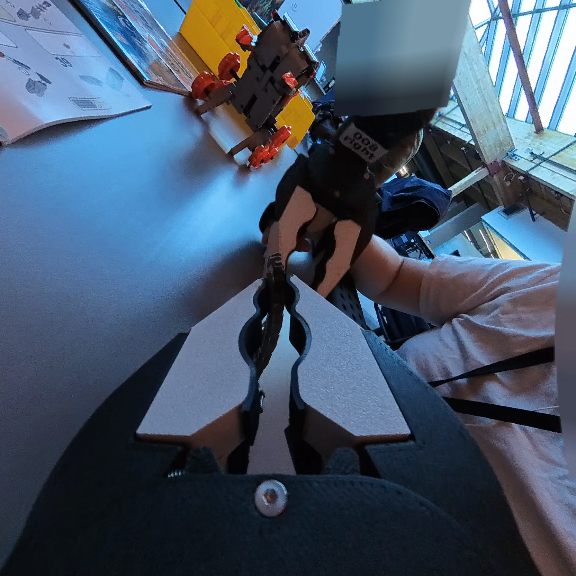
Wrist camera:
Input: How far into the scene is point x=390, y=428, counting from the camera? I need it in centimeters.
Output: 6.4cm
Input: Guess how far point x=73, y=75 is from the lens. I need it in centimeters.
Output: 21.5cm
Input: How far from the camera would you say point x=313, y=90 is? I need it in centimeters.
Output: 383.5cm
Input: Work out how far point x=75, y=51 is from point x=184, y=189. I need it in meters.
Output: 0.135m
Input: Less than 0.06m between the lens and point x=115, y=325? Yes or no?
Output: No
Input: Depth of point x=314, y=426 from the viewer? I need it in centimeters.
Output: 6.8cm
